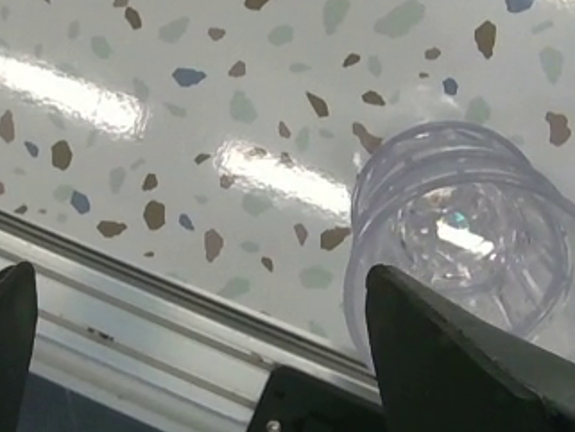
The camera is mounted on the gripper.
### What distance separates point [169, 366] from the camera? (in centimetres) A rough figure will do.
46 cm

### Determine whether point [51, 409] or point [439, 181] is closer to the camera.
point [439, 181]

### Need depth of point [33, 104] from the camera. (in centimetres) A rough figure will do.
43 cm

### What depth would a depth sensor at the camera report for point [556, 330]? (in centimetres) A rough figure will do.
43 cm

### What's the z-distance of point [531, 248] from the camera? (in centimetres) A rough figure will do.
42 cm

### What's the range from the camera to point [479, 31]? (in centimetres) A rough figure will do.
39 cm

